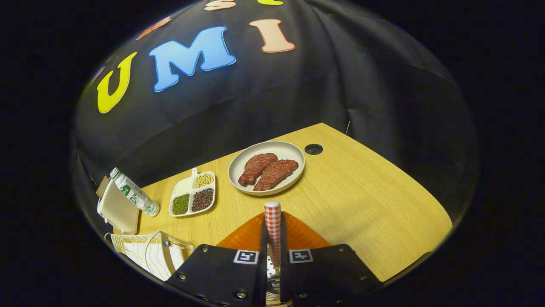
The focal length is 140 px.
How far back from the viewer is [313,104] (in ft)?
2.07

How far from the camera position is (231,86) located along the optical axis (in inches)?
18.66

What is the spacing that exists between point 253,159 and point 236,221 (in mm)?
193

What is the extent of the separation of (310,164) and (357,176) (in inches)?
4.72

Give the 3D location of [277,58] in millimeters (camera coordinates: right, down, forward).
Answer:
(6, -520, 469)

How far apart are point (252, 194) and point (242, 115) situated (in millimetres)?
411

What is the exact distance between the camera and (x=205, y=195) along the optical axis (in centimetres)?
29.5

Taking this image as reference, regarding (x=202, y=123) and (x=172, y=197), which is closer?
(x=172, y=197)

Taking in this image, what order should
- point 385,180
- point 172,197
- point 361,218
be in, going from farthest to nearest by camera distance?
1. point 172,197
2. point 385,180
3. point 361,218

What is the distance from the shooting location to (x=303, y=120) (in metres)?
0.66

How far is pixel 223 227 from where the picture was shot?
0.23m

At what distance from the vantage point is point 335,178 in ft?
0.93

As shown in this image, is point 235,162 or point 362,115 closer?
point 235,162

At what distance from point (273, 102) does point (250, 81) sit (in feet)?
0.48

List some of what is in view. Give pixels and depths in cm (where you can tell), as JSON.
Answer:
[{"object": "white wire rack", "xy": [147, 252]}, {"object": "white box", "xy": [118, 209]}, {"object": "wooden table", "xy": [365, 205], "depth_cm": 20.9}, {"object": "spoon", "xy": [272, 220], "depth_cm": 10.4}, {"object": "grey plate", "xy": [238, 164], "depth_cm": 37.1}, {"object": "orange plate", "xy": [303, 237]}]

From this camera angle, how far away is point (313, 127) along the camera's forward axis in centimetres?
52.3

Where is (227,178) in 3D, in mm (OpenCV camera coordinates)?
(-129, 60, 352)

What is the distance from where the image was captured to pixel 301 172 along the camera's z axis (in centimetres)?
29.2
